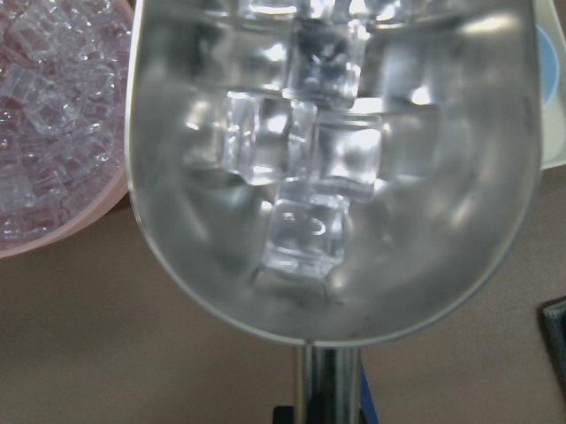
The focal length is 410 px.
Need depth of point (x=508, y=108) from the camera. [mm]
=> 102 millimeters
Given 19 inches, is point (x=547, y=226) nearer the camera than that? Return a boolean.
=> True
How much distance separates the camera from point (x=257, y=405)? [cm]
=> 30.9 centimeters
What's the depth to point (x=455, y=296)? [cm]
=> 9.5 centimeters
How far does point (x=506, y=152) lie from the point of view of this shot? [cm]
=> 10.2 centimeters
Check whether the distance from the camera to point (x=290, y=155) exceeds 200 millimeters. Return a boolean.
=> False
